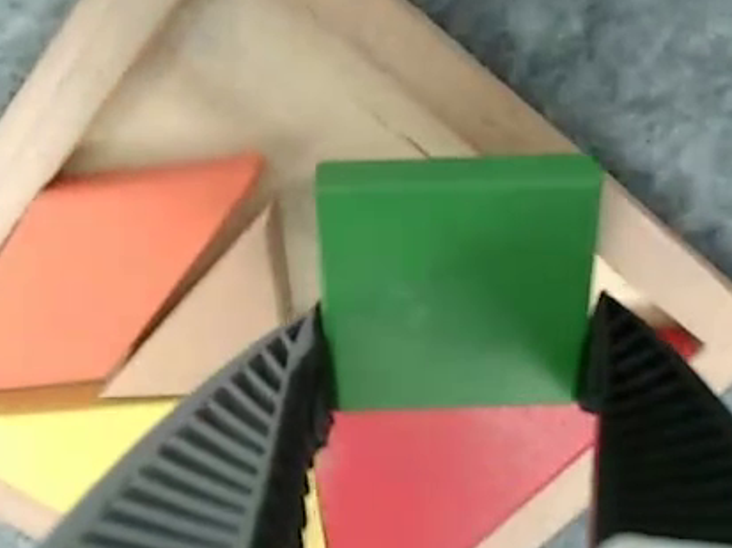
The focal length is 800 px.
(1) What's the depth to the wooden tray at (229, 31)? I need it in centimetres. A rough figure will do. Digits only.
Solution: 12
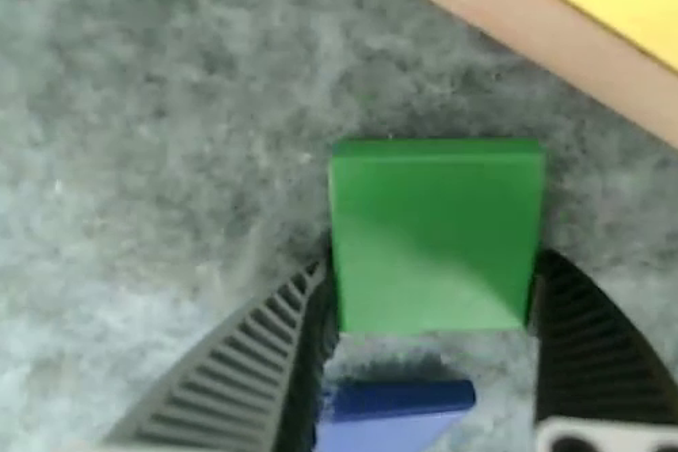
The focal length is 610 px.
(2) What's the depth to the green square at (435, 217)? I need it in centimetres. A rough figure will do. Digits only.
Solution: 11
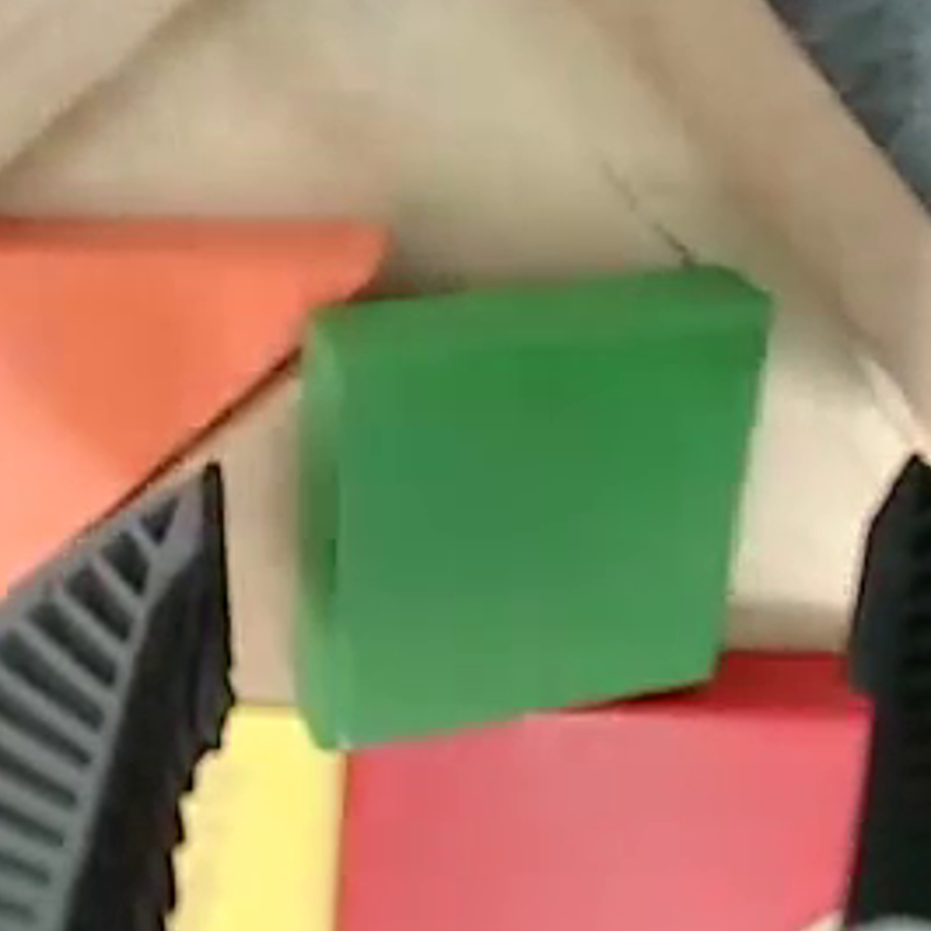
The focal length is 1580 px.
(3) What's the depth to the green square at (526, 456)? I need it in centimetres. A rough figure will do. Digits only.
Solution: 12
